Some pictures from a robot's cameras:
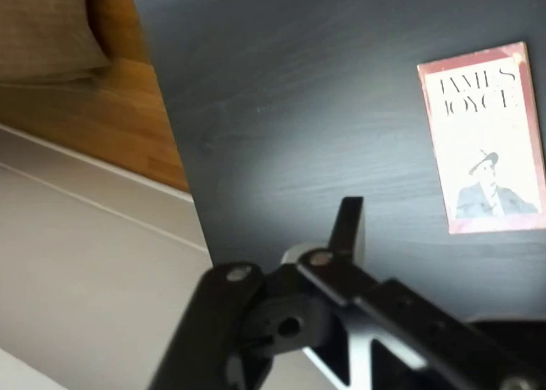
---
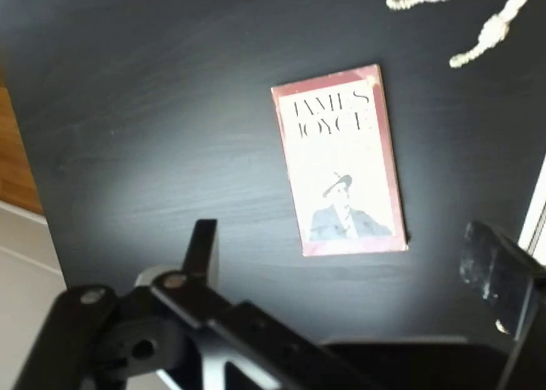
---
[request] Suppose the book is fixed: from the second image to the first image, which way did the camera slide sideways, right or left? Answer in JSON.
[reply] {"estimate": "left"}
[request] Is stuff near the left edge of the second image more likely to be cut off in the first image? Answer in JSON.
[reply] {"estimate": "no"}
